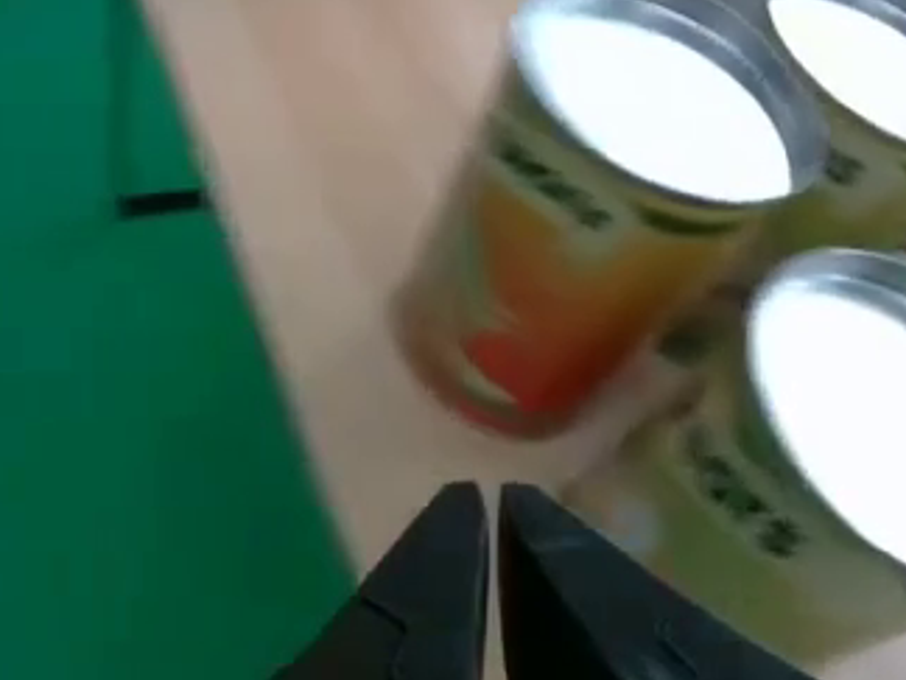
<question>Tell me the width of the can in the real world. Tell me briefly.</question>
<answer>Around 5.9 centimetres across.</answer>
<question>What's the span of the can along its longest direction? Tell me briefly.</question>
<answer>I'd put the can at 11.5 centimetres.</answer>
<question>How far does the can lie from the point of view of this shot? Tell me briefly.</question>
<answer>Approximately 17.3 centimetres.</answer>
